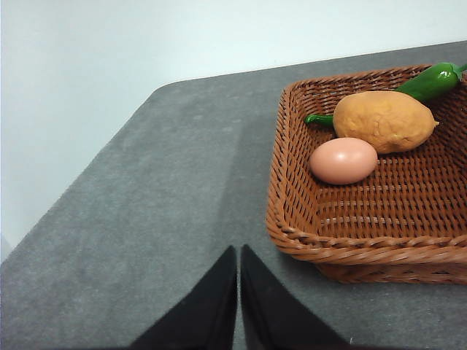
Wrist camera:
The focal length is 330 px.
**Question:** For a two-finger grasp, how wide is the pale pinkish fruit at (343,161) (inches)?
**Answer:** 2.4

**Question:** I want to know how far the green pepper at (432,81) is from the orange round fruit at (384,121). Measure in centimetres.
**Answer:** 8.7

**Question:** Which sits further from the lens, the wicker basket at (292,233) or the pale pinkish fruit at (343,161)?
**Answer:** pale pinkish fruit

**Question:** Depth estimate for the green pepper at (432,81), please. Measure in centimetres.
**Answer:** 34.3

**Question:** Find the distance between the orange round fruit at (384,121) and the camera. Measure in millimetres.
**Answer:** 307

